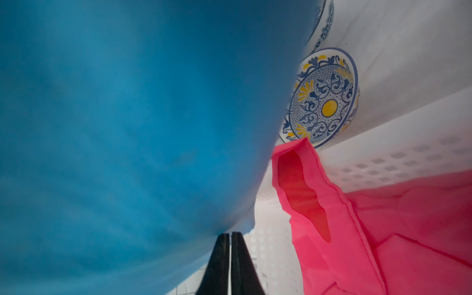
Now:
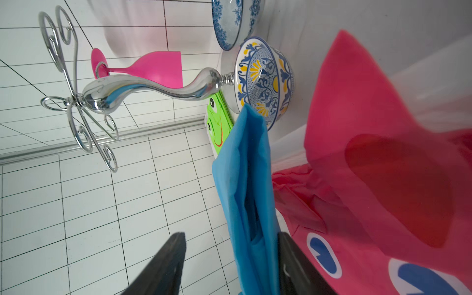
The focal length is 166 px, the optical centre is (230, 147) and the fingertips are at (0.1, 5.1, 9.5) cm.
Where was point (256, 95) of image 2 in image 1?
[298, 117]
